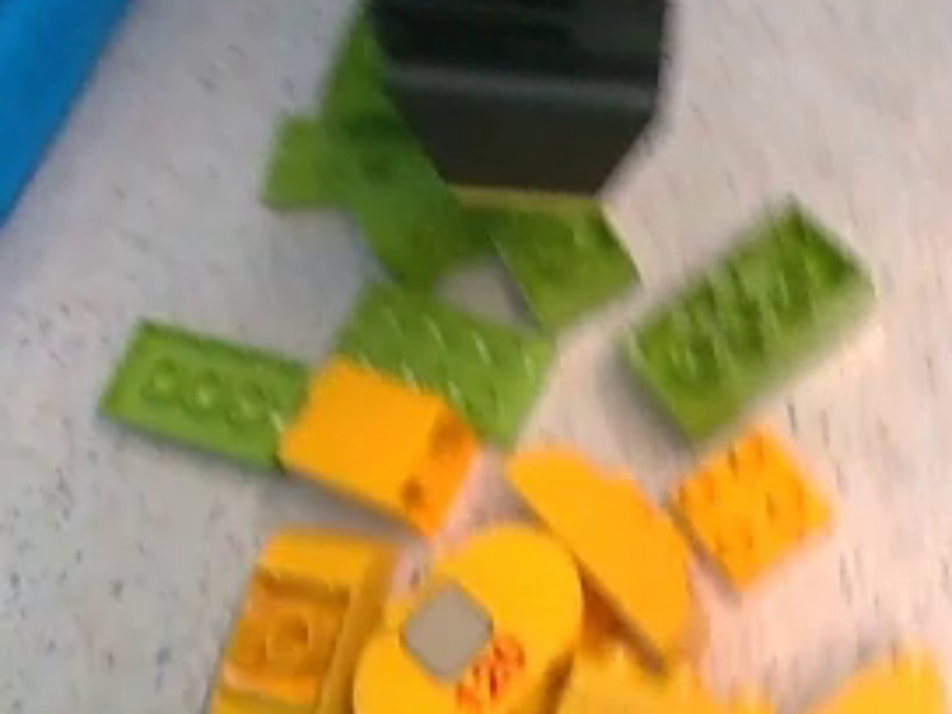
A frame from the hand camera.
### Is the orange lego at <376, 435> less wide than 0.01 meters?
No

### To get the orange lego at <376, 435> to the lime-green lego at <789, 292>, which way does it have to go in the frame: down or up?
up

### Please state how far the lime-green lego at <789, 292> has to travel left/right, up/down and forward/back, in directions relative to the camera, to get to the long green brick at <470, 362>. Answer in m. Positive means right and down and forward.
(-0.086, 0.022, 0.029)

